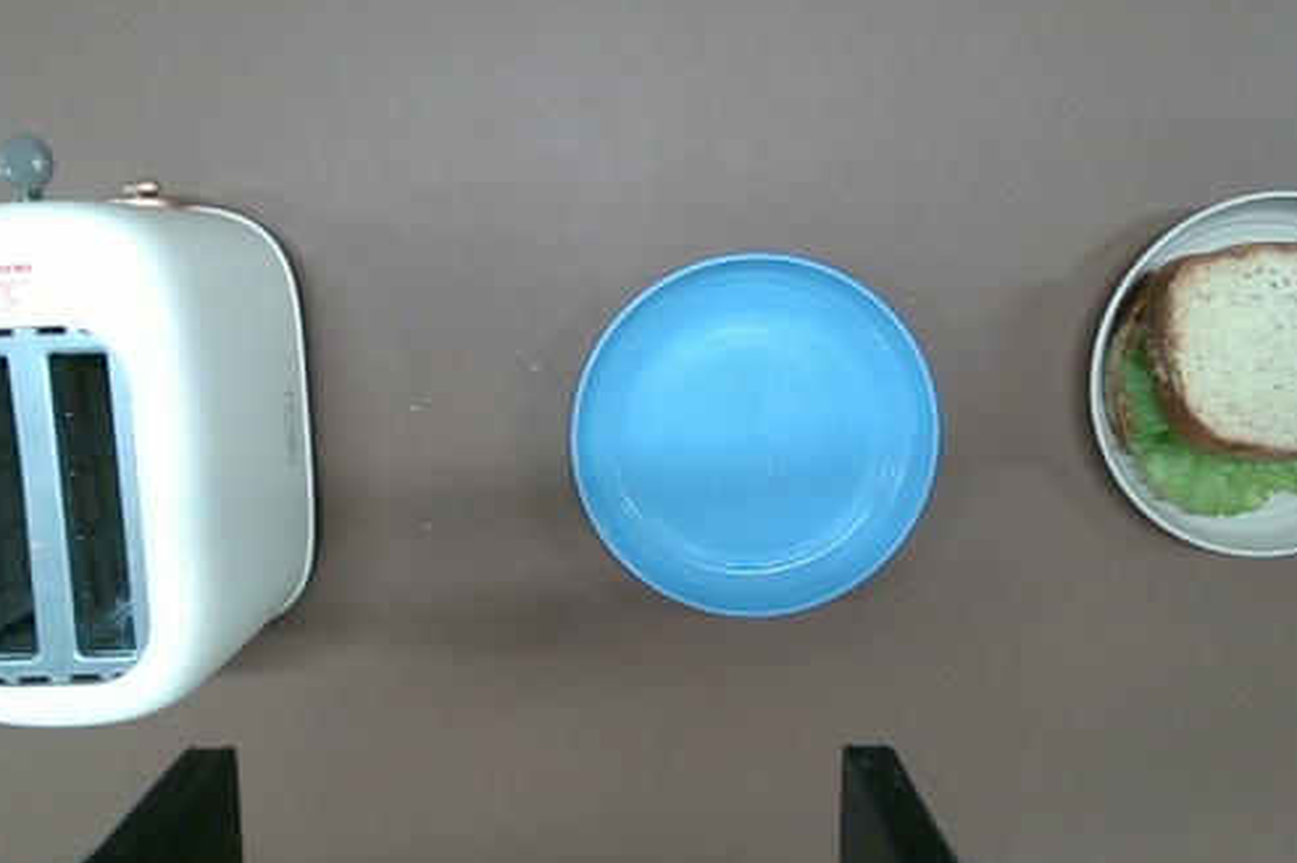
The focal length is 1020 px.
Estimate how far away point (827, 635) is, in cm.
58.9
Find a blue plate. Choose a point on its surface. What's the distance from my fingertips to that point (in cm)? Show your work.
Where the fingertips would meet: at (544, 767), depth: about 16.4 cm
Blue plate: at (753, 422), depth: about 57.1 cm
Ahead = object depth - fingertip depth = 57.1 - 16.4 = 40.7 cm
Right of the fingertips: about 9.1 cm
Down from the fingertips: about -4.0 cm
Distance = sqrt(ahead^2 + right^2 + down^2) = sqrt(40.7^2 + 9.1^2 + (-4.0)^2) = 41.9 cm
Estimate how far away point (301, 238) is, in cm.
56.7
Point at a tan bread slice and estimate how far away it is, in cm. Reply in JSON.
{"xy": [1287, 345], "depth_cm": 49.9}
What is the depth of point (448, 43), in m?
0.554
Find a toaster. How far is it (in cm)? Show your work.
Position in the image: (93, 369)
Opposite edges: (90, 202), (103, 722)
Apparent span = sqrt((103 - 90)^2 + (722 - 202)^2) = 520 px
True span: about 21.8 cm
Depth = focal length * true span / apparent span = 1020 * 21.8 / 520 = 42.8 cm
